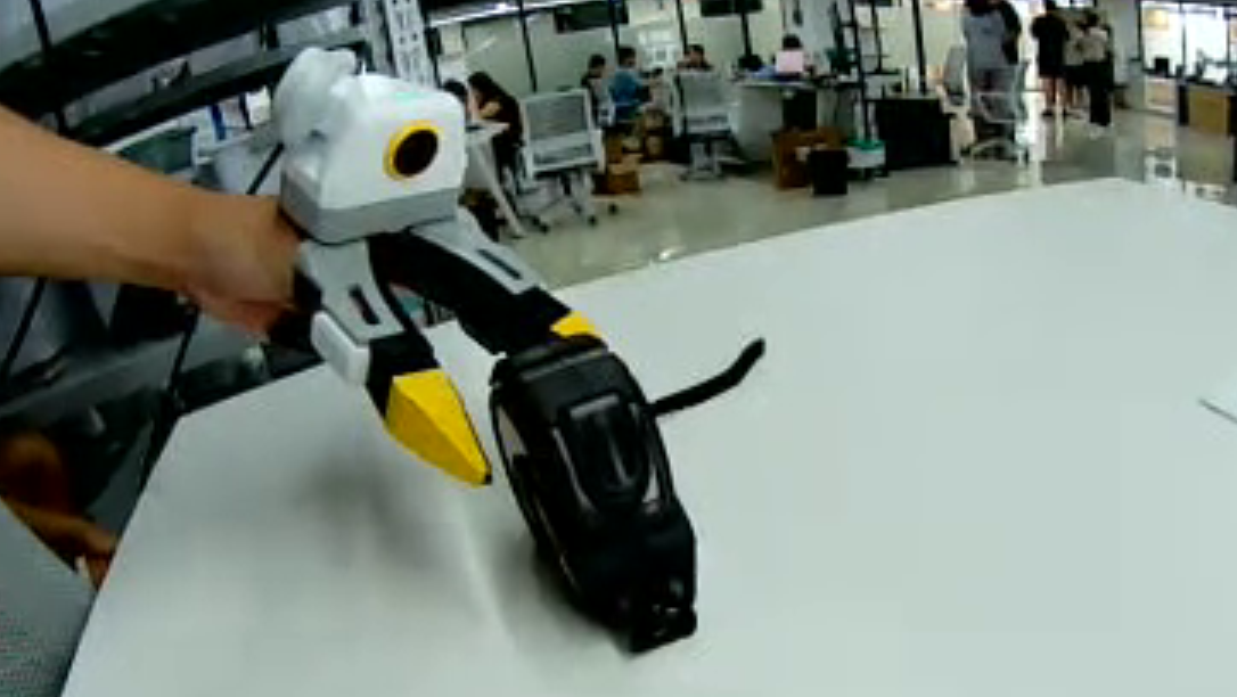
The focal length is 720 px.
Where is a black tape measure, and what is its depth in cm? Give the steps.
Location: (572, 415)
Edges: (548, 344), (648, 646)
Span in pixels = sqrt((648 - 548)**2 + (646 - 344)**2) = 318 px
Physical span ~ 10.5 cm
Depth = focal length * physical span / span in pixels = 720 * 10.5 / 318 = 23.8 cm
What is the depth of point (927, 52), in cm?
483.5
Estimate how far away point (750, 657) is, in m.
0.219
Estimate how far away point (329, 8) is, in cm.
127.5
